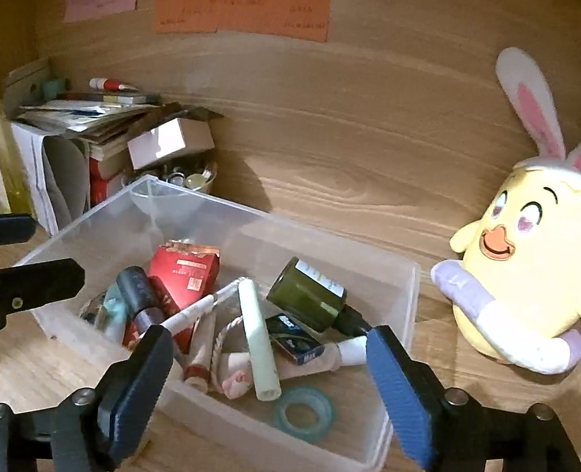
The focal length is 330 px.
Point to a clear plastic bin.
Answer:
[274, 443]

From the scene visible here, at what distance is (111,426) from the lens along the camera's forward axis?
5.8cm

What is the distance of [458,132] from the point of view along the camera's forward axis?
0.287 m

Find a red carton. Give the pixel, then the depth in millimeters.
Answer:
(186,276), 258 millimeters

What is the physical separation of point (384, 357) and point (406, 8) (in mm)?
300

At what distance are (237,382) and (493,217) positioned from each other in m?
0.241

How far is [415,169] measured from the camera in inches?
12.72

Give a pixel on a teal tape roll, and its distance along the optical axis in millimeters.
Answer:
(303, 414), 188 millimeters

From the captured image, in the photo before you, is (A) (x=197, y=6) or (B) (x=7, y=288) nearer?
(B) (x=7, y=288)

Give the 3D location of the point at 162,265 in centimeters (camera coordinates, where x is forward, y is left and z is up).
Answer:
(26.3, 10.9, -2.5)

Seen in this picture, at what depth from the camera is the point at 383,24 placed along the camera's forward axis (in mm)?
254

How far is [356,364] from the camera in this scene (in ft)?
0.747

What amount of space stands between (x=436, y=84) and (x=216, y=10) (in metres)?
0.239

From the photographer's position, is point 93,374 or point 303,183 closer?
point 93,374

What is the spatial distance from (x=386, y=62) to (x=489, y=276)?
0.701 feet

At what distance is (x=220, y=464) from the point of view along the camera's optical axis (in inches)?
6.46

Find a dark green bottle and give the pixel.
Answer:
[311, 292]

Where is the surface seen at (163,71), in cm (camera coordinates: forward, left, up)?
(34.0, 15.0, 20.3)

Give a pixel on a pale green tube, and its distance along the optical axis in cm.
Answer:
[258,342], 21.1 cm

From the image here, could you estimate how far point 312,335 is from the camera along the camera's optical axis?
0.834 ft

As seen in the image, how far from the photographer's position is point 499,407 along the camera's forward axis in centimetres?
20.8

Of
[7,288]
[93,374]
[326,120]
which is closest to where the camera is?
[7,288]
